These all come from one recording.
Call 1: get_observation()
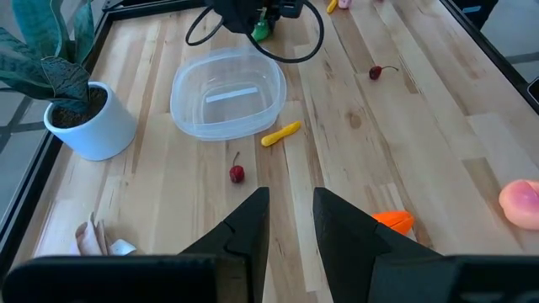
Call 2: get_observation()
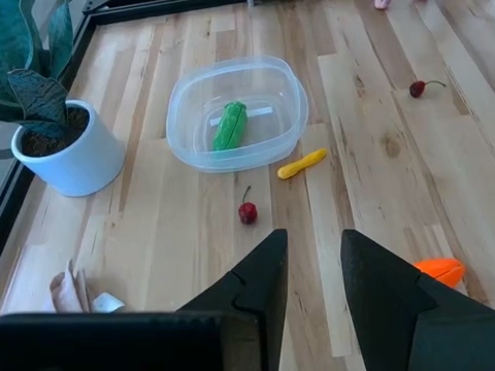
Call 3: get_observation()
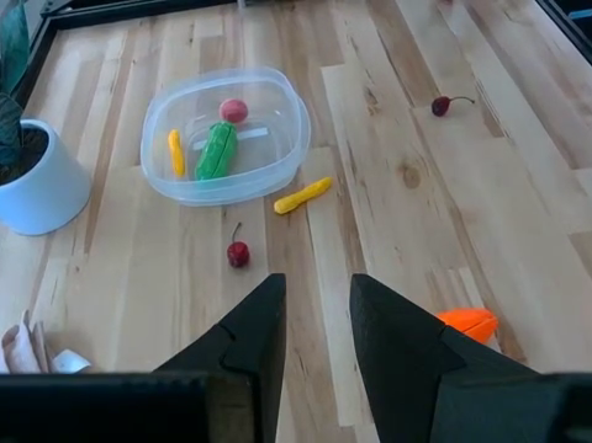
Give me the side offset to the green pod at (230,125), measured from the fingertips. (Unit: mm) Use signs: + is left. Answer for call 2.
89

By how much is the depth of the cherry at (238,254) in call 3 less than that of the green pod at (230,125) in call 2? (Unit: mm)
68

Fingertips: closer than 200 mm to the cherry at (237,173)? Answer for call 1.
No.

